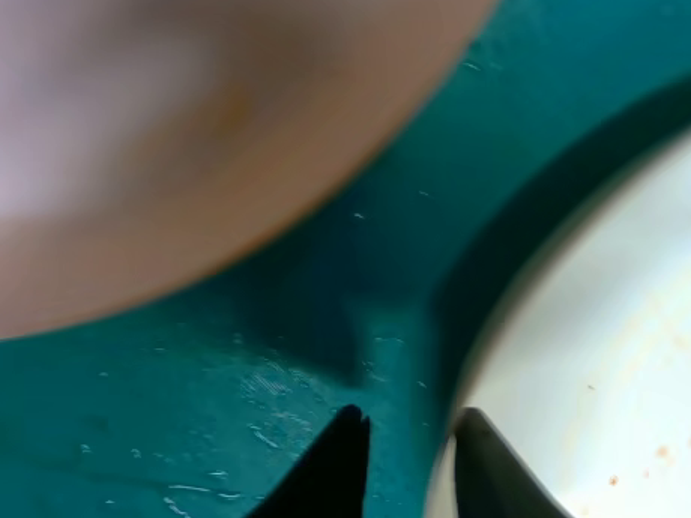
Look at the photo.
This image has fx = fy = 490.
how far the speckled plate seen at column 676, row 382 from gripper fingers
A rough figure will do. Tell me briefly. The fingertips are 3 in from the speckled plate seen at column 676, row 382.
